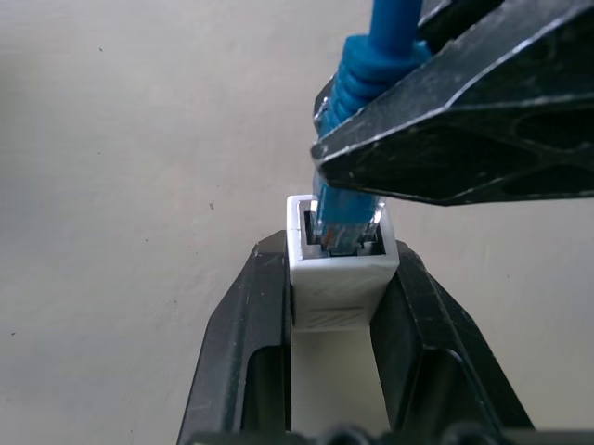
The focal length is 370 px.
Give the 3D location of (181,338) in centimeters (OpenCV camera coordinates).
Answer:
(-2.9, 3.0, 9.4)

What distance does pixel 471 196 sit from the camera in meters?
0.060

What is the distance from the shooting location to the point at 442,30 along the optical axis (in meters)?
0.064

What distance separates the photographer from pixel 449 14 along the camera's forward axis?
62mm

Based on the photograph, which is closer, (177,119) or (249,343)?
(249,343)

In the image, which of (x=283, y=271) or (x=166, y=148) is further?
(x=166, y=148)

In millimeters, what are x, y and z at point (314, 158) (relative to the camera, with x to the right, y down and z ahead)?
(3, -11, 61)

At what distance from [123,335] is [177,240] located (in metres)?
0.028

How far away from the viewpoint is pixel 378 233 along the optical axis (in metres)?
0.075

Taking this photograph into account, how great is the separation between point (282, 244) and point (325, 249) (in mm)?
12

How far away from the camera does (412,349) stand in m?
0.063

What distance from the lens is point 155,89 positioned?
125 mm

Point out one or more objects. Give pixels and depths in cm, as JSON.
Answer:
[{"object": "white coupler", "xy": [342, 271], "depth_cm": 7.1}]

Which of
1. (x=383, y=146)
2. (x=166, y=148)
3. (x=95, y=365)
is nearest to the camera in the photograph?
(x=383, y=146)

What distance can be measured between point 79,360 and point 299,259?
63mm

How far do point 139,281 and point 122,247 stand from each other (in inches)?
0.44

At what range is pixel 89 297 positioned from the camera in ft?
0.311

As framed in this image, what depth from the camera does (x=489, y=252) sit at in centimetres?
11.5
